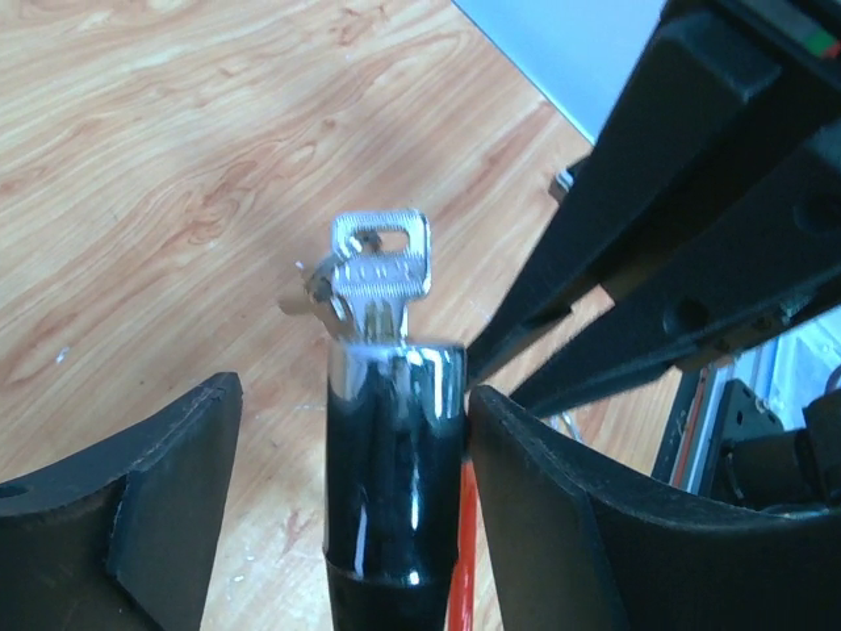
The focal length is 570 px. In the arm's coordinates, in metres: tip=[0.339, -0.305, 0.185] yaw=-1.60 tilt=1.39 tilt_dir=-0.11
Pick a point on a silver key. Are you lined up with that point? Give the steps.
Silver key: at (383, 271)
Going straight down, the gripper lands at: (215, 504)
Error right in the picture: about -0.012 m, after correcting for the viewing angle (in raw pixels, the point is right of the landing spot)
Error up in the picture: about 0.009 m
Picture right, in the arm's axes = (cos(yaw), sin(yaw)) = (cos(-1.60), sin(-1.60)) = (-0.029, -1.000)
Picture up, in the arm's axes = (-sin(yaw), cos(yaw)) = (1.000, -0.029)
Move = error right * picture right + error up * picture up = -0.012 * (-0.029, -1.000) + 0.009 * (1.000, -0.029) = (0.009, 0.012) m
Target = tip + move = (0.339, -0.305) + (0.009, 0.012) = (0.348, -0.293) m
Length of the move = sqrt(0.009^2 + 0.012^2) = 0.015 m
Lined up (within 0.02 m)? 0.015 < 0.02, so yes
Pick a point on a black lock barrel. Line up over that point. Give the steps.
Black lock barrel: at (396, 460)
Going straight down, the gripper lands at: (215, 504)
Error right in the picture: about -0.003 m
Error up in the picture: about -0.025 m, after correcting for the viewing angle (in raw pixels, the point is above the landing spot)
Picture right, in the arm's axes = (cos(yaw), sin(yaw)) = (cos(-1.60), sin(-1.60)) = (-0.029, -1.000)
Picture up, in the arm's axes = (-sin(yaw), cos(yaw)) = (1.000, -0.029)
Move = error right * picture right + error up * picture up = -0.003 * (-0.029, -1.000) + (-0.025) * (1.000, -0.029) = (-0.025, 0.004) m
Target = tip + move = (0.339, -0.305) + (-0.025, 0.004) = (0.314, -0.301) m
Length of the move = sqrt((-0.025)^2 + 0.004^2) = 0.025 m
Lined up before moving (within 0.02 m)? 0.025 >= 0.02, so no
